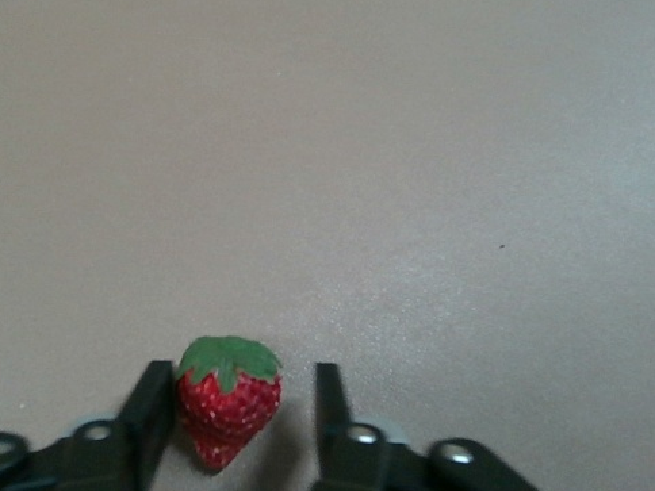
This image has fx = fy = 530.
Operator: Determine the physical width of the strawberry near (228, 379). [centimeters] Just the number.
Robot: 2.8
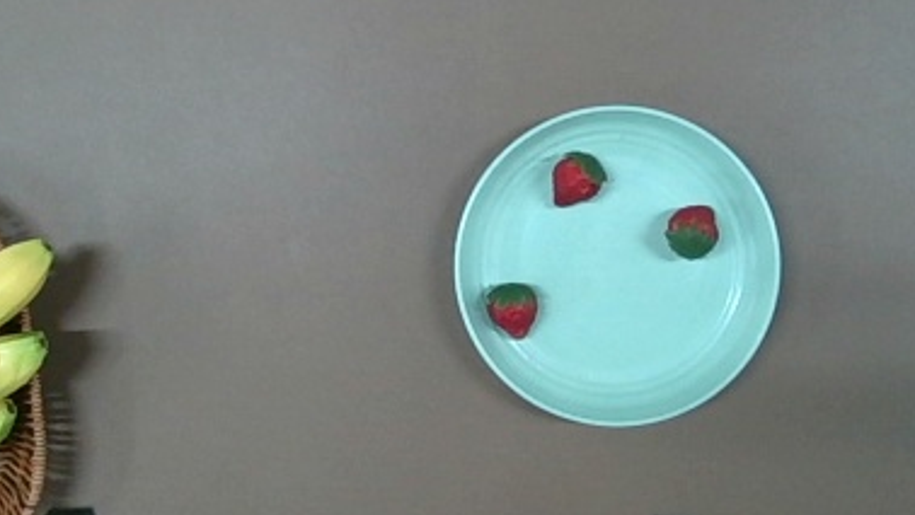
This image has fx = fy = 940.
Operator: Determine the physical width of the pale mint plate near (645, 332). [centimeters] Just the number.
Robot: 19.8
